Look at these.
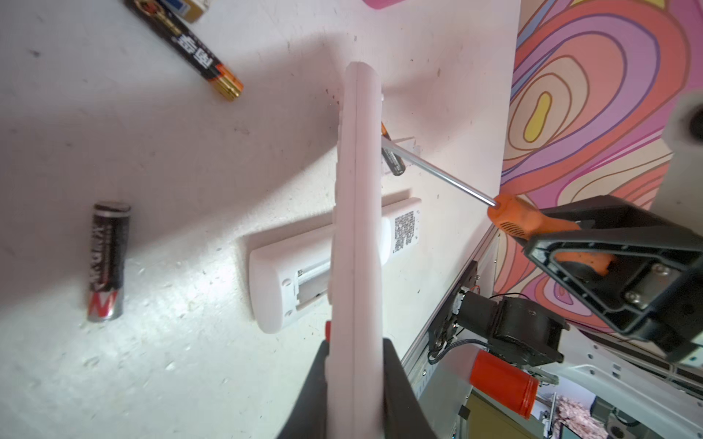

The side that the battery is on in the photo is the left.
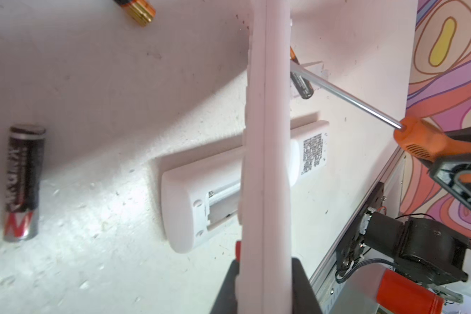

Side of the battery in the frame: left.
